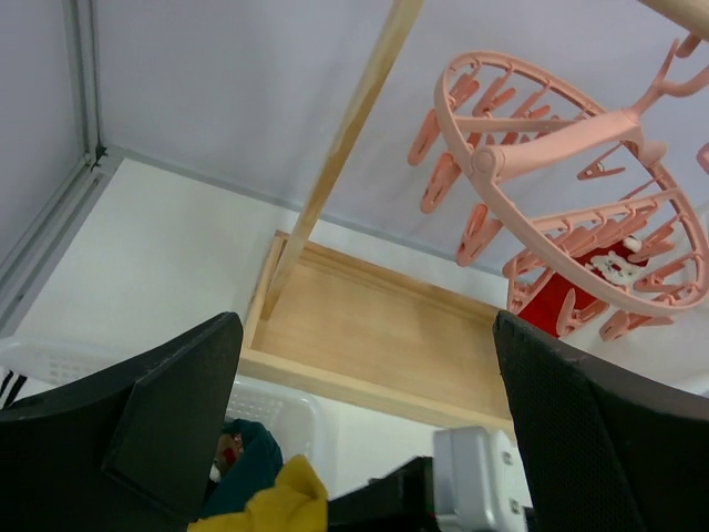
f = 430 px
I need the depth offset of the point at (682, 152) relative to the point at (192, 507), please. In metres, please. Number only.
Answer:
0.616
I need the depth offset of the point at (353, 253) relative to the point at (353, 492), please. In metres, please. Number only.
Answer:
0.575
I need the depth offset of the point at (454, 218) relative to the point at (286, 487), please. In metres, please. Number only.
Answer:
0.603
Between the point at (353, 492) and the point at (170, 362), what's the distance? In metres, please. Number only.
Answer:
0.187
